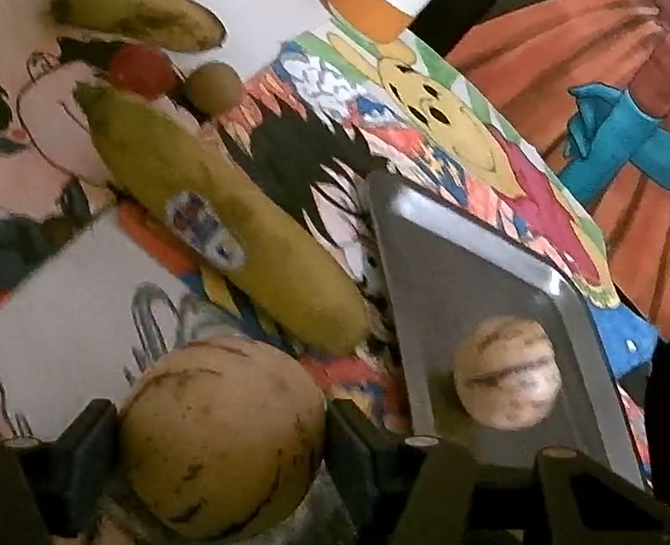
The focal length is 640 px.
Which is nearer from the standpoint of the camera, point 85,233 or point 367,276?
point 85,233

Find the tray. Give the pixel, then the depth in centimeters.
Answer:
(437, 269), 36.2 centimeters

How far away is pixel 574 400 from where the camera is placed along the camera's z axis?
14.73 inches

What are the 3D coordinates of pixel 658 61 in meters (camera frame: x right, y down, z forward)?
(0.465, -0.285, 0.772)

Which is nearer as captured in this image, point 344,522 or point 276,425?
point 276,425

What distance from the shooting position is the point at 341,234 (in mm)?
317

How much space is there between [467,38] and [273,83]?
557mm

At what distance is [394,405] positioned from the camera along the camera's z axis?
26.1cm

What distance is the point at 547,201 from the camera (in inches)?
23.84

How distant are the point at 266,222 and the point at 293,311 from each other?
3.4 centimetres

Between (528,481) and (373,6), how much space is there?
1.699 ft

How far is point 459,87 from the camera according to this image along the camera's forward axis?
2.063 feet

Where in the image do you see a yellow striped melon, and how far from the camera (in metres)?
[221, 440], 0.131 metres

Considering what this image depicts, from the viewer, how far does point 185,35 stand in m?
0.316

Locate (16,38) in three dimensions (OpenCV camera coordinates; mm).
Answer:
(-138, -105, 242)

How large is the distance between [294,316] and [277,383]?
0.281ft

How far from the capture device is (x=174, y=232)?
0.226 metres

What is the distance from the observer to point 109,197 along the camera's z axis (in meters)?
0.224

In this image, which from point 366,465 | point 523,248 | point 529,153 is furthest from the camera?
point 529,153
